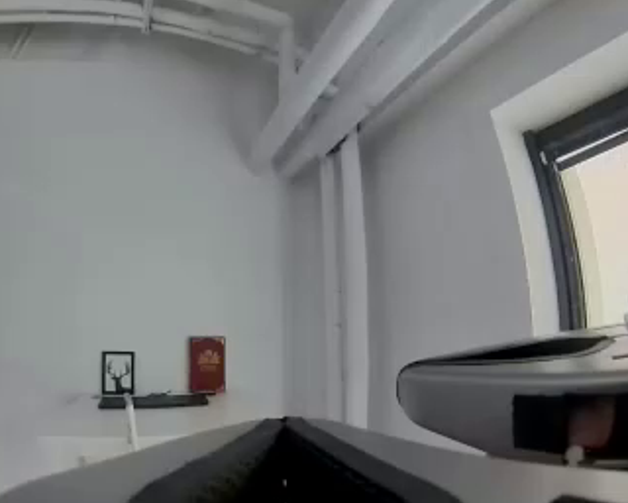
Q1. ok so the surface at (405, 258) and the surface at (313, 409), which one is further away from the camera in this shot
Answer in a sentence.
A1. The surface at (313, 409) is more distant.

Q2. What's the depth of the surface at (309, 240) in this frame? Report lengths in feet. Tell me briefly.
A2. Around 5.8 ft.

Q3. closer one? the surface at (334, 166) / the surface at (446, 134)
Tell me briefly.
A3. The surface at (446, 134), by the look of it.

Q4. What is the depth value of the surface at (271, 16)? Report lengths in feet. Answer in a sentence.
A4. Its depth is about 4.6 ft.

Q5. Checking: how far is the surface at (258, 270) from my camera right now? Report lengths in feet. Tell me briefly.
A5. Maybe 5.2 ft.

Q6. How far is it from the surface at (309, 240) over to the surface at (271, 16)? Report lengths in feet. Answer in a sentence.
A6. The distance is about 4.3 ft.

